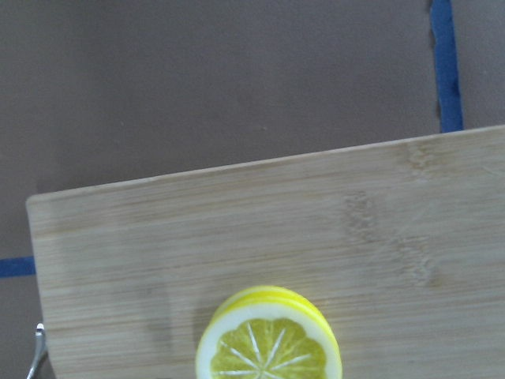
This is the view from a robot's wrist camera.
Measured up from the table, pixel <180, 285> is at 1.8cm.
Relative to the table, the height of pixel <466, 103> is 0.0cm.
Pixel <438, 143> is 1.7cm above the table.
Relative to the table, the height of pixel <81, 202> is 1.7cm.
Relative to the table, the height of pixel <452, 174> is 1.6cm.
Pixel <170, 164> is 0.0cm above the table.
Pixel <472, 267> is 1.6cm above the table.
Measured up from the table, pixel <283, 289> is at 1.9cm.
